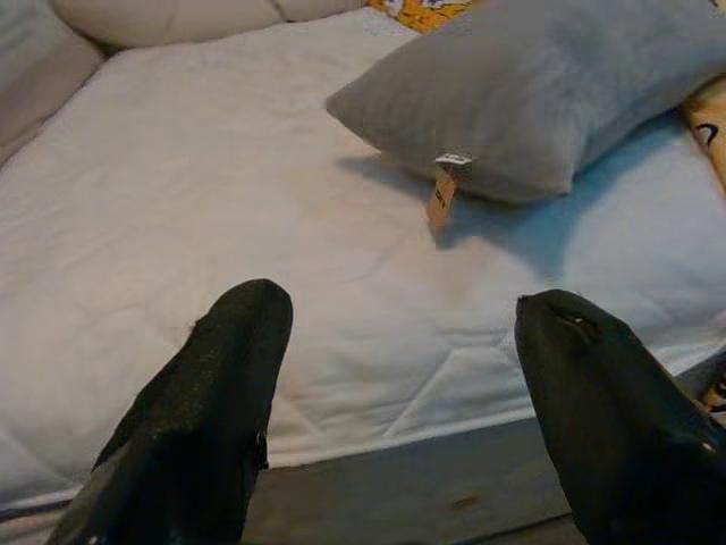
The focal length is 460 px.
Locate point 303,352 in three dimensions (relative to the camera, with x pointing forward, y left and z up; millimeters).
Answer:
(364, 51, -61)

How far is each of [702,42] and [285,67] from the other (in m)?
0.688

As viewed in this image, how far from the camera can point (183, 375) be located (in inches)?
2.61

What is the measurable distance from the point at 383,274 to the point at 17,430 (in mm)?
307

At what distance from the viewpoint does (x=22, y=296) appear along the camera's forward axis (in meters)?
0.427

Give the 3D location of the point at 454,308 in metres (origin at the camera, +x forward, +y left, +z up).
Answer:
(0.376, -0.070, -0.027)

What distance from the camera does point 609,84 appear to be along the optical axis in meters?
0.360

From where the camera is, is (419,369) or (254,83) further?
(254,83)

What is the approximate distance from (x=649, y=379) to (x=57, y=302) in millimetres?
477

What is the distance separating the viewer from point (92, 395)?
1.163 feet

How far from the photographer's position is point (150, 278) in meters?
0.427

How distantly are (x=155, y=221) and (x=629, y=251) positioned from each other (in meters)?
0.470

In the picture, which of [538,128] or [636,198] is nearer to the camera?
[538,128]

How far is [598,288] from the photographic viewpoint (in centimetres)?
38.0

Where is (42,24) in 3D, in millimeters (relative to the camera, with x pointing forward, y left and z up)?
(903, 643, 496)

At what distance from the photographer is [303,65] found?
2.910ft

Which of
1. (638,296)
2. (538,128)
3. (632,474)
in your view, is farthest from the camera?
(638,296)

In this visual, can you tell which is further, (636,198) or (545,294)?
(636,198)

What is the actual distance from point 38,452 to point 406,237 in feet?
1.119

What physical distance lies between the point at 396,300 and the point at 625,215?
22.9cm

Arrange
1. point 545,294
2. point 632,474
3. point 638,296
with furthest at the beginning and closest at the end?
point 638,296 > point 545,294 > point 632,474

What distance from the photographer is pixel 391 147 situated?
0.429 meters

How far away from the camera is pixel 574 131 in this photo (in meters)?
0.328
